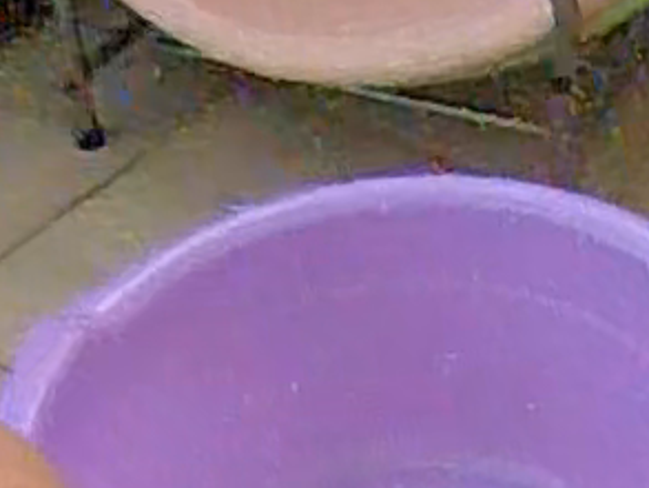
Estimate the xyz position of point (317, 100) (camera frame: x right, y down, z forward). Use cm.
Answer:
(-0.4, -8.9, 89.9)

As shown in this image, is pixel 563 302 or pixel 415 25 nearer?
pixel 563 302

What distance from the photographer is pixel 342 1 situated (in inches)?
32.34

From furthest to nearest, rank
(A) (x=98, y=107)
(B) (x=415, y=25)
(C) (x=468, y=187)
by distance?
(A) (x=98, y=107) → (B) (x=415, y=25) → (C) (x=468, y=187)

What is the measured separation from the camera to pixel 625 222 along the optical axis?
0.659 m

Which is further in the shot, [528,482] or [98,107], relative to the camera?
[98,107]

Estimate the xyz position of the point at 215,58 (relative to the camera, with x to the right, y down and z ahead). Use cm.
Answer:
(-6.7, -11.4, 89.9)

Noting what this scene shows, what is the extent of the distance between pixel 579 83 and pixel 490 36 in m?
0.083

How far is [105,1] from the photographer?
0.887 meters

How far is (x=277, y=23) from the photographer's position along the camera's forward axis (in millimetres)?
851

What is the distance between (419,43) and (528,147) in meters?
0.112

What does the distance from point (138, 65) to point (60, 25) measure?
53mm

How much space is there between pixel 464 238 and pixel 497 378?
0.079 m

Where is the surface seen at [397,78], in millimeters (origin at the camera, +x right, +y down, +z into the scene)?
(44, -99, 863)

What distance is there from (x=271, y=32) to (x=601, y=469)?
0.330 m

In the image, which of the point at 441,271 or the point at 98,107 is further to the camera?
the point at 98,107

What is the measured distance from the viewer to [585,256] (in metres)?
0.669

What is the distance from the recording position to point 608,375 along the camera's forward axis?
2.266 ft

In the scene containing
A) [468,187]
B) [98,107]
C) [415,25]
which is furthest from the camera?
[98,107]

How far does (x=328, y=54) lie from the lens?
2.835 feet

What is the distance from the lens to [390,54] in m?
0.846

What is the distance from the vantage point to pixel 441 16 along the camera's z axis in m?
0.802

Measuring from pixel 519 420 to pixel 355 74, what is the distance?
10.08 inches
